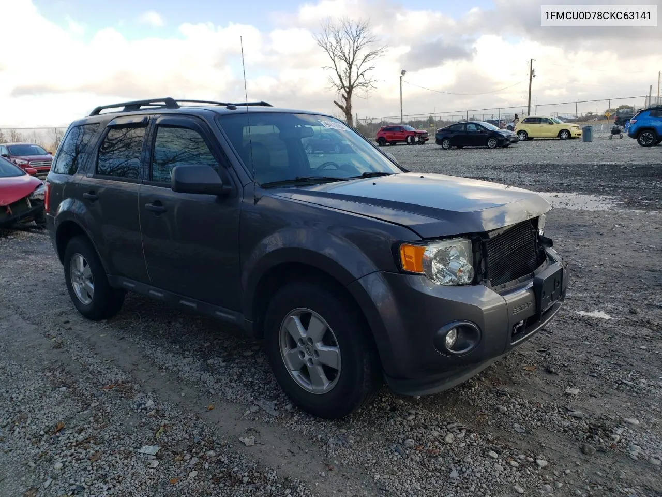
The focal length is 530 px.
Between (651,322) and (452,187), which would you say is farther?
(651,322)

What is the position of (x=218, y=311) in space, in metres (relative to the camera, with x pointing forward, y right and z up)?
(3.73, -0.79, -0.44)

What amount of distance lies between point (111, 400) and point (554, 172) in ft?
48.8

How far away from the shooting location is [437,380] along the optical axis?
2.87m

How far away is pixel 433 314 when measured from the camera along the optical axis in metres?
2.68

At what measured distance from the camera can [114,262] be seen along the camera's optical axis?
4.61m

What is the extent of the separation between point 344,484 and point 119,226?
288 centimetres

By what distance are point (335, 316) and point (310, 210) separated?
2.07 ft

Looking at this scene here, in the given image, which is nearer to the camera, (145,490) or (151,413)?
(145,490)

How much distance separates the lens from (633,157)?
18.6 meters

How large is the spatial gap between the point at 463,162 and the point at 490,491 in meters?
19.2

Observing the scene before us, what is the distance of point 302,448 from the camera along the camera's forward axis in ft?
9.80

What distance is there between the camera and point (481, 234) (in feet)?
9.46

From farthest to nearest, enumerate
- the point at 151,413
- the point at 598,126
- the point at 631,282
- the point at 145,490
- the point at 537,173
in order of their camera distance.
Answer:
1. the point at 598,126
2. the point at 537,173
3. the point at 631,282
4. the point at 151,413
5. the point at 145,490

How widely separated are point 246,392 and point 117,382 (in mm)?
988

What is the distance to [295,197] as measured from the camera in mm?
3254

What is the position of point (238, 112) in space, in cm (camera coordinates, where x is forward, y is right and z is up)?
(396, -69, 101)

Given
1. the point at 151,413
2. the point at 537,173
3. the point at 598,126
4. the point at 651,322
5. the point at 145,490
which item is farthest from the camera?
the point at 598,126

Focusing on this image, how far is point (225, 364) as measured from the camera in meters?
4.07

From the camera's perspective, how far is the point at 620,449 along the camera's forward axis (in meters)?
2.83

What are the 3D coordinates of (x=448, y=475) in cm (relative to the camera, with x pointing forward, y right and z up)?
(271, 60, -115)

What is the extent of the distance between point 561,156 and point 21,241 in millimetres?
19080

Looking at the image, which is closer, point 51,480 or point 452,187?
point 51,480
